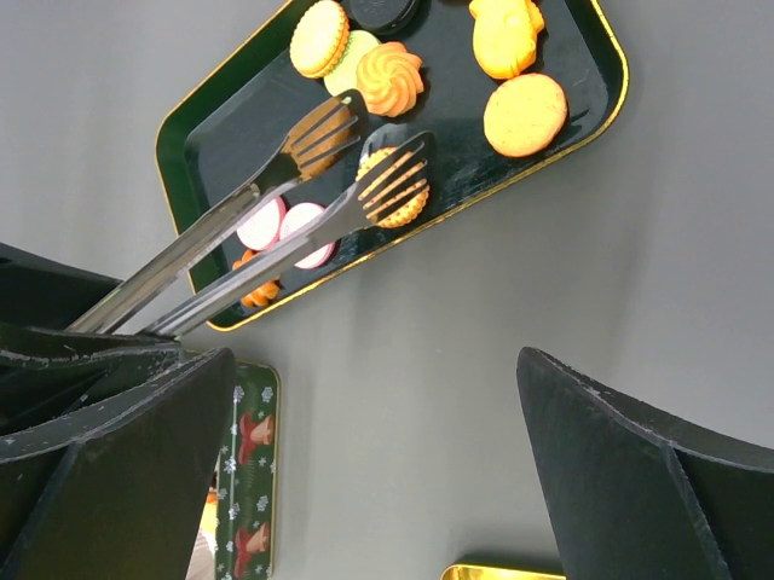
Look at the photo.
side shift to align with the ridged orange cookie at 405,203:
right by 1.5 cm
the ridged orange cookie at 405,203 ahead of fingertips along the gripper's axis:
12.8 cm
